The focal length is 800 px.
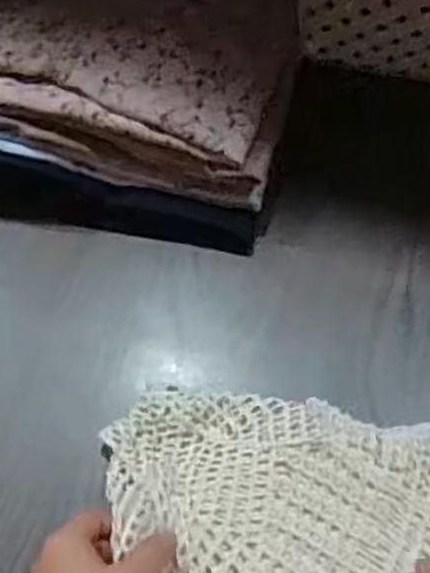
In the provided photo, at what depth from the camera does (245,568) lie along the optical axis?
1.791ft

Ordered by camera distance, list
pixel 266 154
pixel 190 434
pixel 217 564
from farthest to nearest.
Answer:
1. pixel 266 154
2. pixel 190 434
3. pixel 217 564

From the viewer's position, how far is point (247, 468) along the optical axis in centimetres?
58.4

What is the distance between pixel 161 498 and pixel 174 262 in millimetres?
220

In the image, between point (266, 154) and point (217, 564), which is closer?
point (217, 564)

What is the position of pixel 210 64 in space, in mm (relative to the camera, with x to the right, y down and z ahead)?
(-4, -184, 670)

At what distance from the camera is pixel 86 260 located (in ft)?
2.31

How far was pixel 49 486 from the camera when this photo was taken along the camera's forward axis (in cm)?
61.6

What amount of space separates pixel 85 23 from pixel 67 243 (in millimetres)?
187

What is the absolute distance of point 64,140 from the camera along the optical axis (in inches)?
26.25

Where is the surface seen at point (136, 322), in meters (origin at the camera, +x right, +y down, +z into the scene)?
(-0.067, 0.031, 0.679)

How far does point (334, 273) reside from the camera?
2.346 ft

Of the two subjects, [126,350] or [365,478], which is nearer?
[365,478]

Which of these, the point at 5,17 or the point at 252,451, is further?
the point at 5,17

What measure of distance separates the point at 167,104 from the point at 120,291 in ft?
0.54

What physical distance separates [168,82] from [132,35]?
5.0 centimetres

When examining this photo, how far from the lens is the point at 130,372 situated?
0.66 meters

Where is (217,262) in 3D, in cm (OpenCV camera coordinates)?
(0.2, -2.1, 71.1)

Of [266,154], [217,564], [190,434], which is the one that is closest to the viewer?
[217,564]

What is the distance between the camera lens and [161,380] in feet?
2.13

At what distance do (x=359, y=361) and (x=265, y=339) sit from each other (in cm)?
8.0

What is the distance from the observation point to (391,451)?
1.906 feet

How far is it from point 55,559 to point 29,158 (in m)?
0.34
